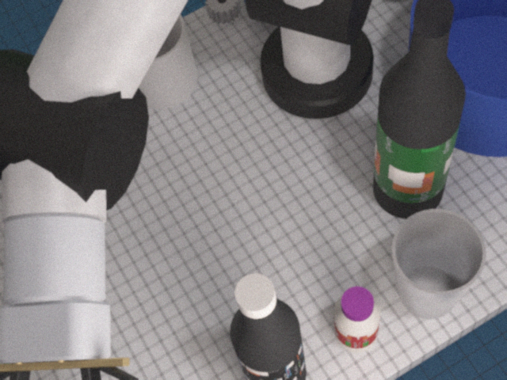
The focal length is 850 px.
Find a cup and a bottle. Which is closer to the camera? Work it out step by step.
Cup: at (436, 261), depth: about 86.3 cm
Bottle: at (418, 117), depth: about 73.2 cm
Compare the depths: 73.2 < 86.3
Closer: bottle
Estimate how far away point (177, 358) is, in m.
0.858
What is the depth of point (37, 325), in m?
0.589
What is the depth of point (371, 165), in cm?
93.7
